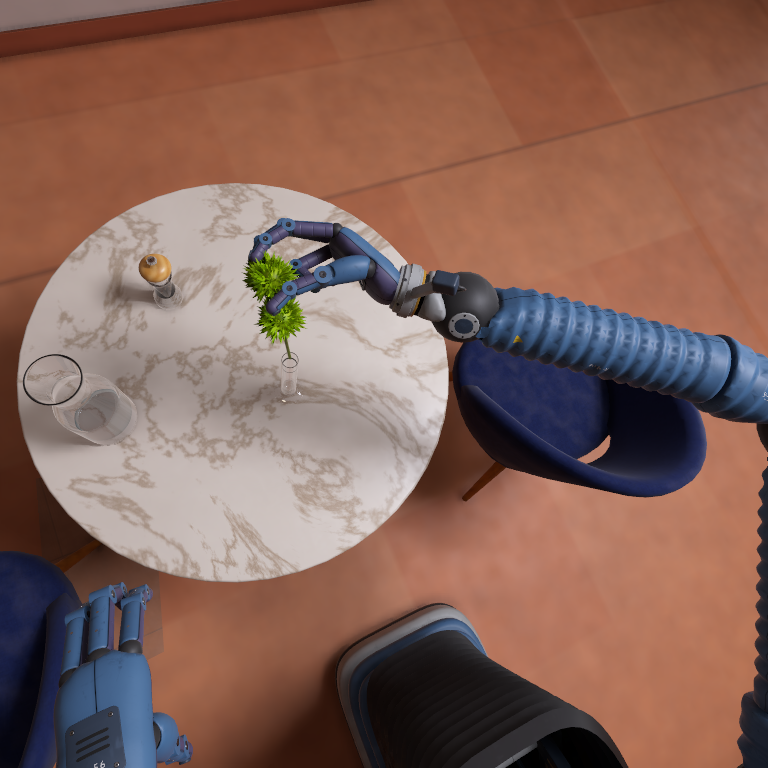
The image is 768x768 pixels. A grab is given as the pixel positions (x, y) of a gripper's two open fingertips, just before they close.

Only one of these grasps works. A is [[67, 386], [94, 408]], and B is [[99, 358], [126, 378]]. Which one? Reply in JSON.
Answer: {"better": "A", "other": "misses"}

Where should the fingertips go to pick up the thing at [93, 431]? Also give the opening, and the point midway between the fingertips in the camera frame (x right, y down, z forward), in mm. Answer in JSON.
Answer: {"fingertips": [[53, 419], [91, 372]], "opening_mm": 81, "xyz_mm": [-444, 16, 752]}

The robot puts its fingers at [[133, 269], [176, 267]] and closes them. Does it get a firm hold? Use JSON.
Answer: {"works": true}

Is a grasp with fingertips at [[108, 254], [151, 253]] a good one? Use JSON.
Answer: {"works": false, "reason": "slips"}

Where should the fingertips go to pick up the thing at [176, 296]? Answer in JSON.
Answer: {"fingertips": [[134, 276], [176, 262]]}

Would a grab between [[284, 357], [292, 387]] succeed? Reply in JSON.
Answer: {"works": true}

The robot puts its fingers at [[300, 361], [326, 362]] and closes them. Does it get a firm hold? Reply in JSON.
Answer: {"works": false, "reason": "misses"}

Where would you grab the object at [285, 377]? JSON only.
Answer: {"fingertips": [[276, 366], [302, 368]]}

